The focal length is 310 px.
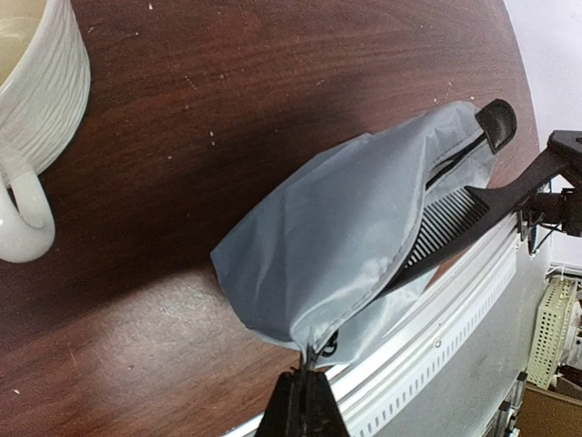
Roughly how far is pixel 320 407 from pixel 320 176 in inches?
3.90

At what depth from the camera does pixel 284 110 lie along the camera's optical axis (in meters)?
0.195

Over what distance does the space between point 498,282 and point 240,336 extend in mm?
423

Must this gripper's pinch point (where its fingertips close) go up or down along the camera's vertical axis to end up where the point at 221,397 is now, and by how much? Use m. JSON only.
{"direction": "down", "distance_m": 0.064}

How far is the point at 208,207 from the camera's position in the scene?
174 mm

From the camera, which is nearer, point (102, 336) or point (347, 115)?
point (102, 336)

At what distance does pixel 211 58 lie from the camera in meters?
0.165

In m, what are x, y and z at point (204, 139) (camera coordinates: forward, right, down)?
(0.169, -0.056, -0.051)

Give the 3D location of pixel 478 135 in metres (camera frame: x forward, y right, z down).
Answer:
(0.164, 0.113, -0.058)

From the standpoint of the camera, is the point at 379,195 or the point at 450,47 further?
the point at 450,47

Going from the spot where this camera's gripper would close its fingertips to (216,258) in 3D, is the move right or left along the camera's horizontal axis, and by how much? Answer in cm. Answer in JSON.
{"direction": "left", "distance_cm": 4.5}

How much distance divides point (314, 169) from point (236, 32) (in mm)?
113

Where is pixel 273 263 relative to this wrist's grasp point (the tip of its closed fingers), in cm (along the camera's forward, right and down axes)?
(2.4, -1.1, -3.9)

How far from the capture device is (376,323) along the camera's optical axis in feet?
0.376

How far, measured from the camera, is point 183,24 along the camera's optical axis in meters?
0.152

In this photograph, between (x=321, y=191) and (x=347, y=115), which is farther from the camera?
(x=347, y=115)

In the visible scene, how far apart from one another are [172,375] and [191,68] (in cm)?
18.9

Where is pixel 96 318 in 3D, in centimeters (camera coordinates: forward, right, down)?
(14.1, -11.4, 5.1)

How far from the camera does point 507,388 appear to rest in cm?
56.1

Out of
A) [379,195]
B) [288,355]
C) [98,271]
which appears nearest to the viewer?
[379,195]

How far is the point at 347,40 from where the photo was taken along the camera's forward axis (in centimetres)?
22.0

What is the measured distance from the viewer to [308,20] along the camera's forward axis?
199mm

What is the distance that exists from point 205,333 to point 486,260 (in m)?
0.385

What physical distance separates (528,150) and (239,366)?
63.9cm

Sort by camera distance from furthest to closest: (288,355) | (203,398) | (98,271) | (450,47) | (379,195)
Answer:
1. (450,47)
2. (288,355)
3. (203,398)
4. (98,271)
5. (379,195)

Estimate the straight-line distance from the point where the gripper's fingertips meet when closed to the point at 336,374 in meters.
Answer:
0.166

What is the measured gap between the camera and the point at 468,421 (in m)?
0.437
